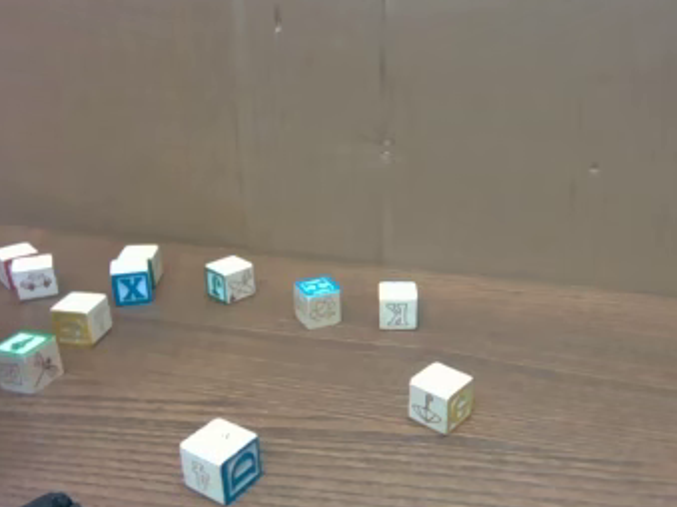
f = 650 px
[request] Set the gripper width for the block @ column 220, row 458: how wide is it?
A: 4 centimeters B: 8 centimeters
[reply] A: 4 centimeters
[request] Estimate the distance between the camera and the block @ column 220, row 458.
A: 34 centimeters B: 17 centimeters
[reply] A: 34 centimeters
